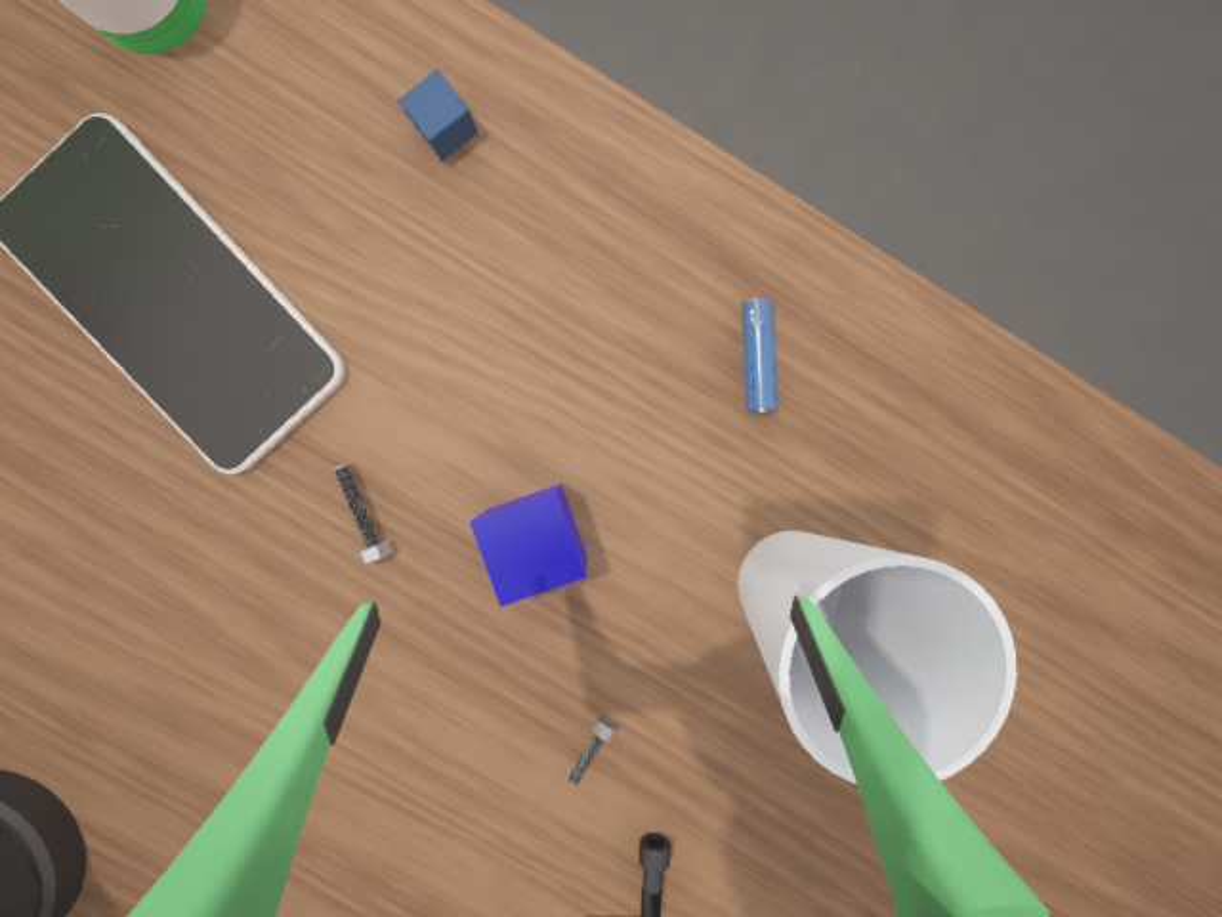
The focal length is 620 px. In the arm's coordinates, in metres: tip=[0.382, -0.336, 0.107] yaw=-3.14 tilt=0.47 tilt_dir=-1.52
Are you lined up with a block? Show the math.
Block: pixel (529, 545)
Spot straight below the gripper: (593, 519)
Error right in the picture ≈ -0.026 m
Error up in the picture ≈ -0.005 m
Picture right, in the arm's axes = (cos(yaw), sin(yaw)) = (cos(-3.14), sin(-3.14)) = (-1.000, -0.002)
Picture up, in the arm's axes = (-sin(yaw), cos(yaw)) = (0.002, -1.000)
Move = error right × picture right + error up × picture up = -0.026 × (-1.000, -0.002) + (-0.005) × (0.002, -1.000) = (0.026, 0.005) m
Goal = tip + move = (0.382, -0.336) + (0.026, 0.005) = (0.408, -0.331) m
Distance to move = √(0.026² + 0.005²) = 0.026 m
Lined up (within 0.02 m)? 0.026 ≥ 0.02, so no
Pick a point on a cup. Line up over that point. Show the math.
Cup: pixel (892, 637)
Spot straight below the gripper: (593, 519)
Error right in the picture ≈ 0.122 m
Error up in the picture ≈ -0.041 m
Picture right, in the arm's axes = (cos(yaw), sin(yaw)) = (cos(-3.14), sin(-3.14)) = (-1.000, -0.002)
Picture up, in the arm's axes = (-sin(yaw), cos(yaw)) = (0.002, -1.000)
Move = error right × picture right + error up × picture up = 0.122 × (-1.000, -0.002) + (-0.041) × (0.002, -1.000) = (-0.122, 0.041) m
Goal = tip + move = (0.382, -0.336) + (-0.122, 0.041) = (0.260, -0.295) m
Distance to move = √((-0.122)² + 0.041²) = 0.129 m
Lined up before moving (within 0.02 m)? 0.129 ≥ 0.02, so no
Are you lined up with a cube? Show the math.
Cube: pixel (438, 115)
Spot straight below the gripper: (593, 519)
Error right in the picture ≈ -0.065 m
Error up in the picture ≈ 0.176 m
Picture right, in the arm's axes = (cos(yaw), sin(yaw)) = (cos(-3.14), sin(-3.14)) = (-1.000, -0.002)
Picture up, in the arm's axes = (-sin(yaw), cos(yaw)) = (0.002, -1.000)
Move = error right × picture right + error up × picture up = -0.065 × (-1.000, -0.002) + 0.176 × (0.002, -1.000) = (0.065, -0.176) m
Goal = tip + move = (0.382, -0.336) + (0.065, -0.176) = (0.447, -0.512) m
Distance to move = √(0.065² + (-0.176)²) = 0.188 m
Lined up (within 0.02 m)? 0.188 ≥ 0.02, so no
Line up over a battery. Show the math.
Battery: pixel (758, 354)
Spot straight below the gripper: (593, 519)
Error right in the picture ≈ 0.075 m
Error up in the picture ≈ 0.077 m
Picture right, in the arm's axes = (cos(yaw), sin(yaw)) = (cos(-3.14), sin(-3.14)) = (-1.000, -0.002)
Picture up, in the arm's axes = (-sin(yaw), cos(yaw)) = (0.002, -1.000)
Move = error right × picture right + error up × picture up = 0.075 × (-1.000, -0.002) + 0.077 × (0.002, -1.000) = (-0.075, -0.077) m
Goal = tip + move = (0.382, -0.336) + (-0.075, -0.077) = (0.307, -0.413) m
Distance to move = √((-0.075)² + (-0.077)²) = 0.107 m
Lined up before moving (within 0.02 m)? 0.107 ≥ 0.02, so no
